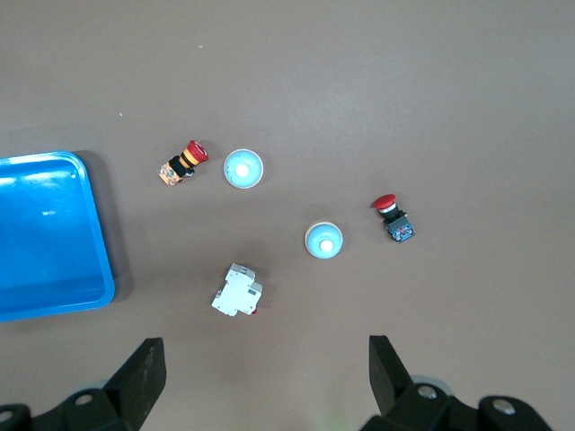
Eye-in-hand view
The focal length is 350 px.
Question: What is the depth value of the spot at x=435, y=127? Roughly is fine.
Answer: Approx. 57cm

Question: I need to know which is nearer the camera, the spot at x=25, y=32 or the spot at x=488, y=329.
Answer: The spot at x=25, y=32

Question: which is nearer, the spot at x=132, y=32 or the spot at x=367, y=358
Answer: The spot at x=132, y=32

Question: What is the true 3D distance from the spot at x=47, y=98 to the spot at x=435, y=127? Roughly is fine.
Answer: Approx. 63cm

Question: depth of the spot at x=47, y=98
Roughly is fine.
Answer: Approx. 55cm

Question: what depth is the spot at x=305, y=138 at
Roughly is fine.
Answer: Approx. 57cm

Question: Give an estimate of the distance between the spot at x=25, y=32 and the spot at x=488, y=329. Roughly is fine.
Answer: Approx. 93cm

